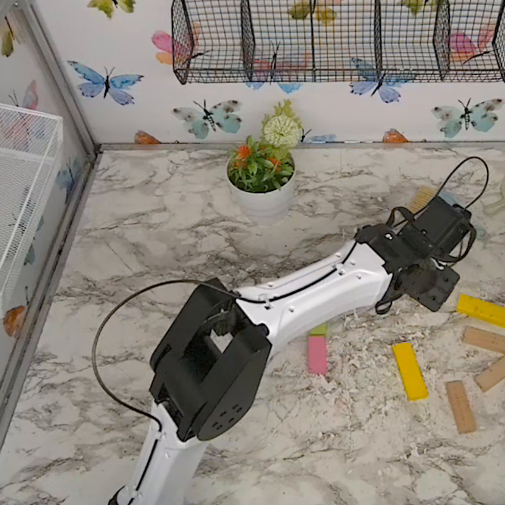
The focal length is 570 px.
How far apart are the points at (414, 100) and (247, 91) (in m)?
0.345
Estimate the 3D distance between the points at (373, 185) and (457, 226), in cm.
47.0
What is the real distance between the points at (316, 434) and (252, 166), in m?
0.434
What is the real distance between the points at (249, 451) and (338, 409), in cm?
14.6
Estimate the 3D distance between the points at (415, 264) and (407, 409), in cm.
33.4
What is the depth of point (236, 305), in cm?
53.1
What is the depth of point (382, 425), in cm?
86.3
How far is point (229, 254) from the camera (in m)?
1.061
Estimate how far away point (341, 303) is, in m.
0.592
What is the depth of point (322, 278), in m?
0.580
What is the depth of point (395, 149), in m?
1.236
